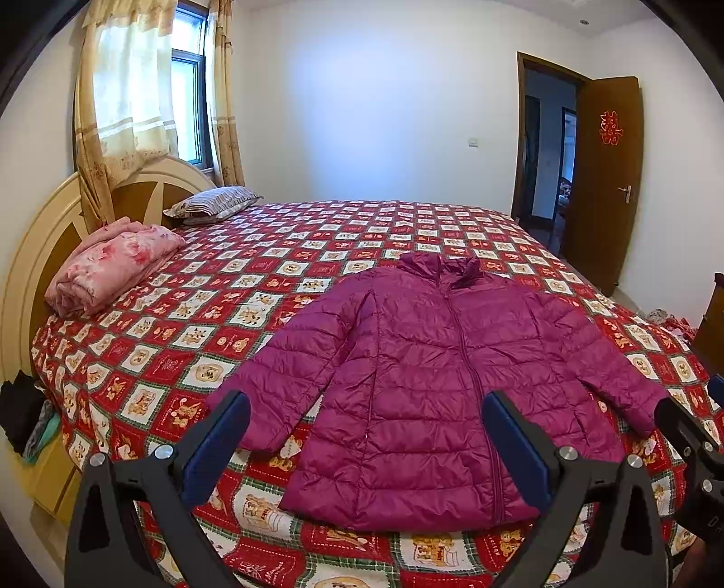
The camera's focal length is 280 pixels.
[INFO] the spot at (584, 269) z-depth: 2.13 m.
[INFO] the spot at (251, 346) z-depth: 0.48 m.
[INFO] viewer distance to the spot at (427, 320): 0.49 m.
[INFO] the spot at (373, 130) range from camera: 2.04 m.
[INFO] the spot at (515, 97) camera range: 1.67 m.
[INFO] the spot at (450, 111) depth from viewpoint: 1.87 m.
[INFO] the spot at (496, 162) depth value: 2.07 m.
